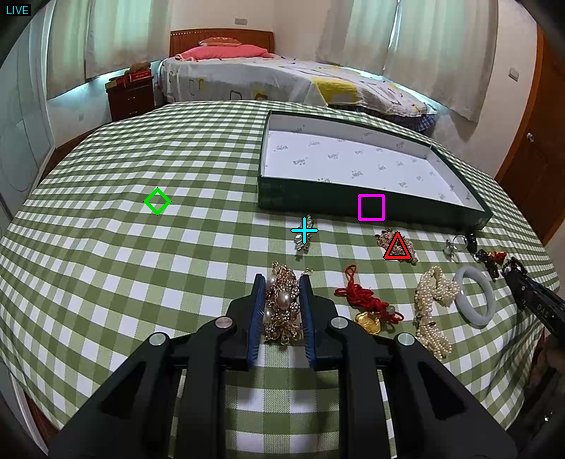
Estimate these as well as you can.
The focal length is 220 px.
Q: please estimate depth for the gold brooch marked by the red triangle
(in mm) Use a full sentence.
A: In camera coordinates, the gold brooch marked by the red triangle has a depth of 180 millimetres.
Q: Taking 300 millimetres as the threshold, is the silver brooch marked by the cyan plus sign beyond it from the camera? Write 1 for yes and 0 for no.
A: 0
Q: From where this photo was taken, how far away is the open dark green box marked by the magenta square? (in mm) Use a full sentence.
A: In this image, the depth of the open dark green box marked by the magenta square is roughly 195 millimetres.
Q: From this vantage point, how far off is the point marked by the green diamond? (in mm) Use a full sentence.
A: From the viewpoint of this photo, the point marked by the green diamond is 191 millimetres away.
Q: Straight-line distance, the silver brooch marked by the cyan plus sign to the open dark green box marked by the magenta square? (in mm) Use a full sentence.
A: distance from the silver brooch marked by the cyan plus sign to the open dark green box marked by the magenta square is roughly 72 millimetres
